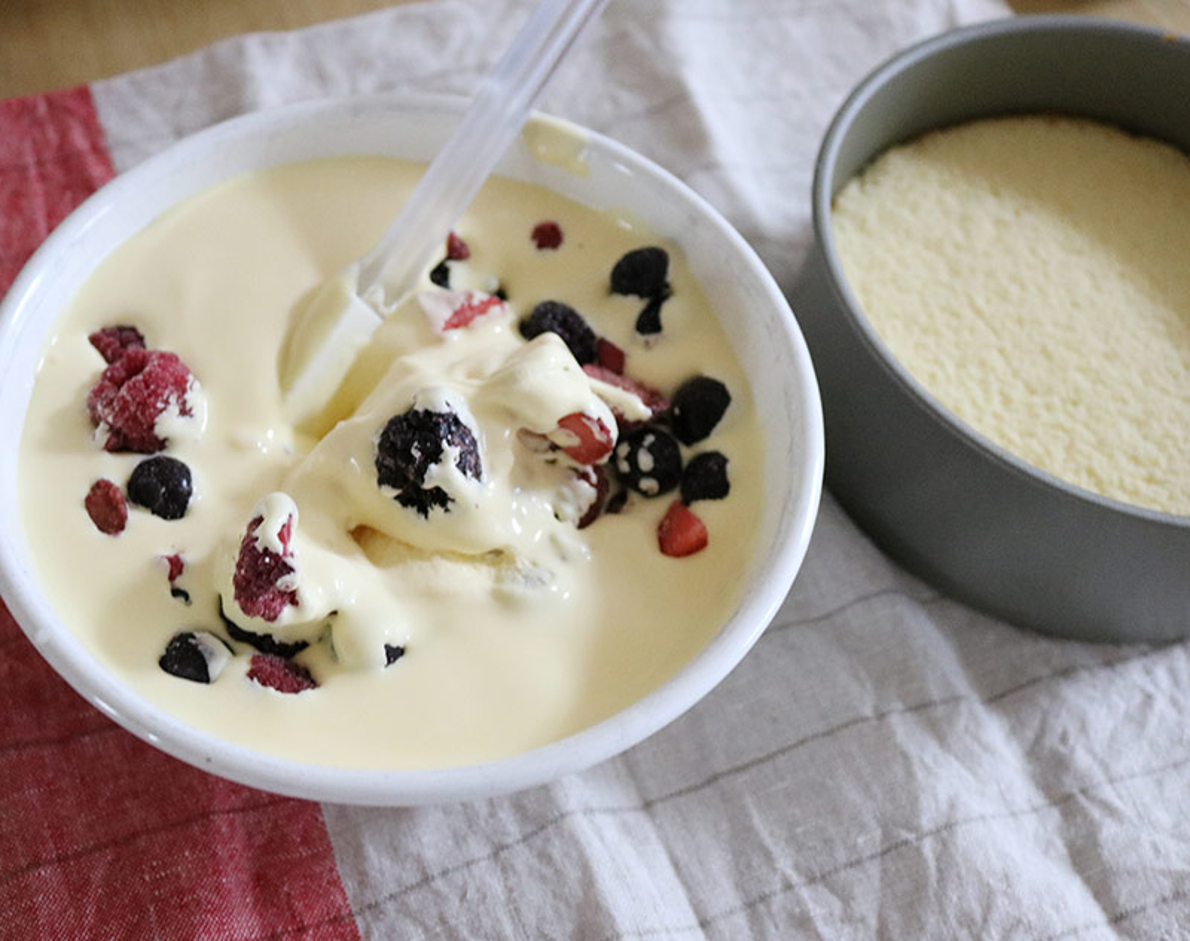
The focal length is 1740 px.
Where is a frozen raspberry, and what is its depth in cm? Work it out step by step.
Location: (139, 397)
Edge pixels: (103, 445), (173, 354)
Span in pixels = √((173 - 103)² + (445 - 354)²) = 115 px
Real span ≈ 2.4 cm
Distance = focal length · real span / span in pixels = 1740 · 2.4 / 115 = 36.3 cm
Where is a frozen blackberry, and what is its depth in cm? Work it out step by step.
Location: (423, 454)
Edge pixels: (393, 488), (460, 418)
Span in pixels = √((460 - 393)² + (488 - 418)²) = 97 px
Real span ≈ 1.9 cm
Distance = focal length · real span / span in pixels = 1740 · 1.9 / 97 = 34.1 cm
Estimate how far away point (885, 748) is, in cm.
39.9
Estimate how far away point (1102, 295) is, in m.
0.453
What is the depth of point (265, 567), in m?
0.333
